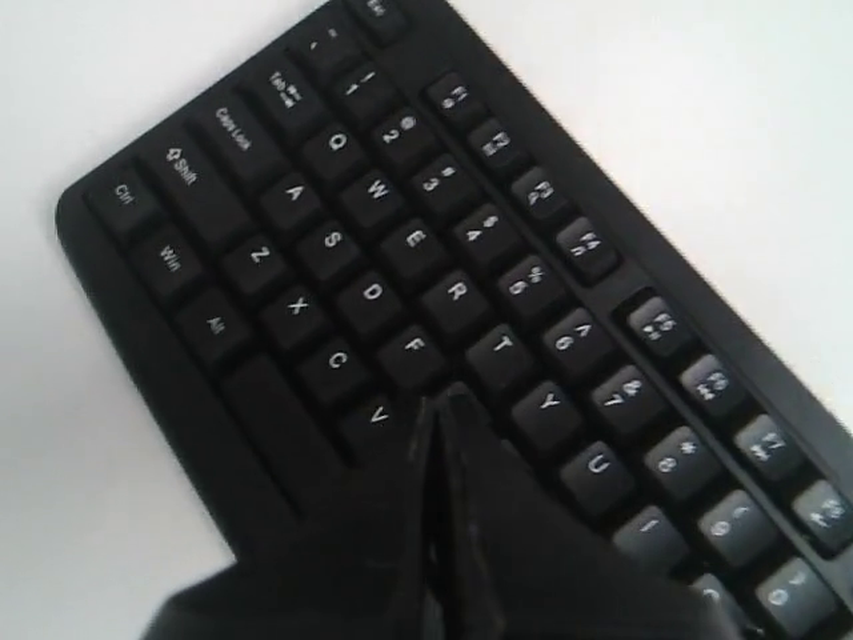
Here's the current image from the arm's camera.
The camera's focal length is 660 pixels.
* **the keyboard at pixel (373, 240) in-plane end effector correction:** left: 0.02 m, up: 0.02 m
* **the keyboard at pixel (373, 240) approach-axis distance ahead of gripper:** 0.08 m
